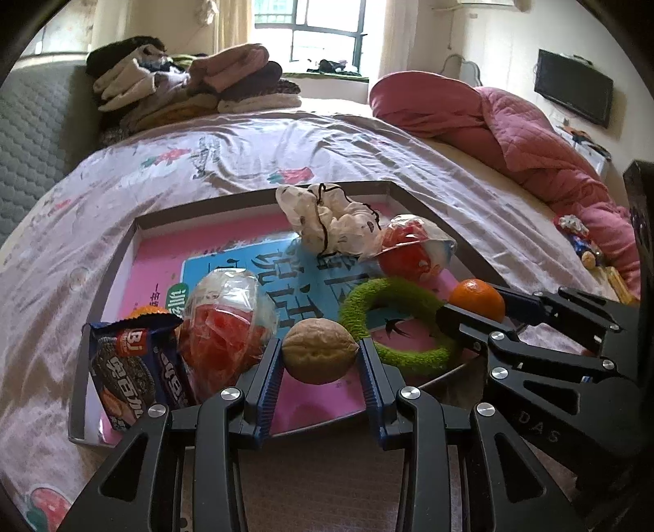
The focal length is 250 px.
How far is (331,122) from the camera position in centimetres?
58.9

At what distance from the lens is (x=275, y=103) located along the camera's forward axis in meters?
0.90

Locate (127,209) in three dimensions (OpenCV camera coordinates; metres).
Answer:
(-0.273, -0.099, 0.265)

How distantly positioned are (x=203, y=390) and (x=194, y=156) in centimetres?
44.9

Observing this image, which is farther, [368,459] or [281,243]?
[281,243]

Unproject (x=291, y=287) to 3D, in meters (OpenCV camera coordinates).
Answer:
(-0.023, 0.005, 0.188)

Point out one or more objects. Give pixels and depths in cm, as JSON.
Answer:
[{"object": "walnut", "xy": [320, 355], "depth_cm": 10.3}]

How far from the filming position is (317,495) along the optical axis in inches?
3.56

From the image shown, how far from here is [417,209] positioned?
25.3cm

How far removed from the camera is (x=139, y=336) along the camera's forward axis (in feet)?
0.29

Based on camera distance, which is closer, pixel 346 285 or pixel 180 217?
pixel 346 285

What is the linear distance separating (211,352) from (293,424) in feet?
0.19

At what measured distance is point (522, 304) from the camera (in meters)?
0.13

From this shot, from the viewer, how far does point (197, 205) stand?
0.764 feet

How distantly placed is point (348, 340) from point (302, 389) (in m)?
0.05

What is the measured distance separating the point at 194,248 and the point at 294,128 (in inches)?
18.40

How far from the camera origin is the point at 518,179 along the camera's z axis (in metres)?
0.50

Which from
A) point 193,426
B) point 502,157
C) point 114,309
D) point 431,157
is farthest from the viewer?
point 502,157
